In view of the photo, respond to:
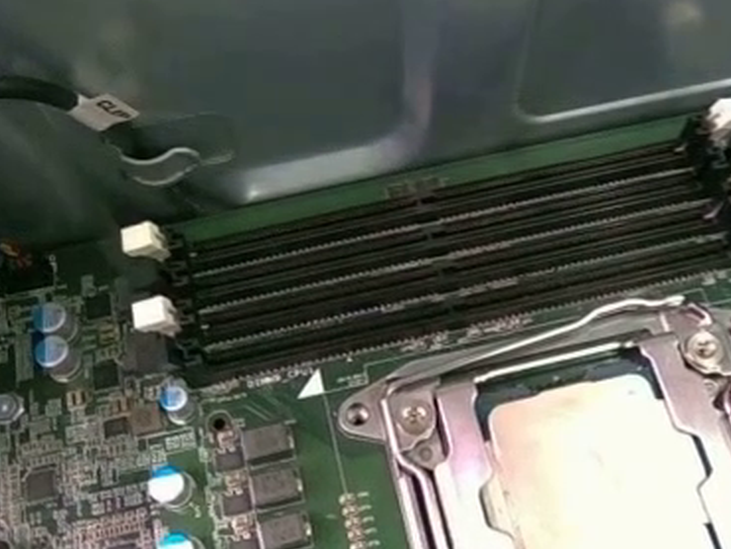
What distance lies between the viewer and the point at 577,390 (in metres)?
0.174

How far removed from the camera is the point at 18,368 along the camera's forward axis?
19.1 centimetres

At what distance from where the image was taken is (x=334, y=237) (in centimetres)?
20.1

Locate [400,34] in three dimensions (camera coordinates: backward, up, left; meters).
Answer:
(-0.173, 0.051, -0.007)

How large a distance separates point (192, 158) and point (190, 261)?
0.081 feet

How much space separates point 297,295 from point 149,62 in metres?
0.064

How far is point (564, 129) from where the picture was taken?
8.31 inches

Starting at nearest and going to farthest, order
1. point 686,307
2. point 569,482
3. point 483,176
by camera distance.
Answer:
point 569,482 < point 686,307 < point 483,176

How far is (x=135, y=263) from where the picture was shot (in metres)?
0.184

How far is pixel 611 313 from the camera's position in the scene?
0.618 feet

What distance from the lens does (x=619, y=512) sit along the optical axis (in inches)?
6.41

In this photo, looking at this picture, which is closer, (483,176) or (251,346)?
(251,346)

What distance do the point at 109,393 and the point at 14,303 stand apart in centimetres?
3.7

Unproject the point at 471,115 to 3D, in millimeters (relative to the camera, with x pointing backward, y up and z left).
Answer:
(-200, 39, -26)

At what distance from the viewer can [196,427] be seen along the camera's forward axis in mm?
182

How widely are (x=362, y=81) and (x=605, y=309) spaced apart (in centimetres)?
7.9

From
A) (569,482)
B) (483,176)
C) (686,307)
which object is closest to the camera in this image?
(569,482)

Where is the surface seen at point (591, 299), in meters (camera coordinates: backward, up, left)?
(-0.192, -0.006, -0.055)

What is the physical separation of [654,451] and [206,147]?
0.411 ft

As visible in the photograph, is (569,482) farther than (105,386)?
No

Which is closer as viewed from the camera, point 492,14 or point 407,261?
point 492,14

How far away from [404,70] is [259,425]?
0.289 feet

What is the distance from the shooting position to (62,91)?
16.3 centimetres
